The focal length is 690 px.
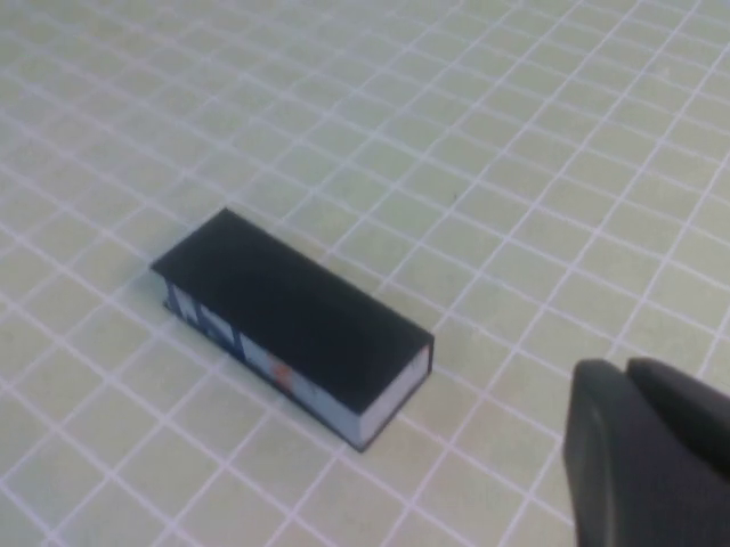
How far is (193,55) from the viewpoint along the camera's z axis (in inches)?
28.05

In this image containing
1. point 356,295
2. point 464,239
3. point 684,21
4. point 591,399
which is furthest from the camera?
point 684,21

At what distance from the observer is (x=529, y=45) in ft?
2.289

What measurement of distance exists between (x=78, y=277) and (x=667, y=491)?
504 millimetres

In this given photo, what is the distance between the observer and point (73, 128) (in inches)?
25.21

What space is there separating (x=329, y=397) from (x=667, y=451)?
0.309m

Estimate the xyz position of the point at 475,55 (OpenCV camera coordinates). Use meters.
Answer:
(0.111, -0.230, 0.688)

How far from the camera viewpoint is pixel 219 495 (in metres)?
0.393

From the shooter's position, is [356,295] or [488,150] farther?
[488,150]

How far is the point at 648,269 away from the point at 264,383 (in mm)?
277

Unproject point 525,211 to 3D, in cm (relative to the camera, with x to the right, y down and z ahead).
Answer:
(12.5, -5.9, 53.6)

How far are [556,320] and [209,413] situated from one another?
233 millimetres

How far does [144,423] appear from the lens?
1.407 feet

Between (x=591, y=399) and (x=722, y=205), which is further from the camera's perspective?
(x=722, y=205)

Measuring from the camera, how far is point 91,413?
1.432 feet

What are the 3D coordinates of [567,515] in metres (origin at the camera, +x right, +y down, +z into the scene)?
(0.109, 0.122, 0.372)

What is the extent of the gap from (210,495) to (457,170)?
0.324 meters

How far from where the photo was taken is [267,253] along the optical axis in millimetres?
457

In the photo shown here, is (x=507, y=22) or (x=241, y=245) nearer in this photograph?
(x=241, y=245)

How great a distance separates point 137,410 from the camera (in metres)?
0.435

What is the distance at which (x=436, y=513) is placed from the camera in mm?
378

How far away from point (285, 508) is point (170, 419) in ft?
0.317

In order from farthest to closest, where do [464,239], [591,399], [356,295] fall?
[464,239], [356,295], [591,399]
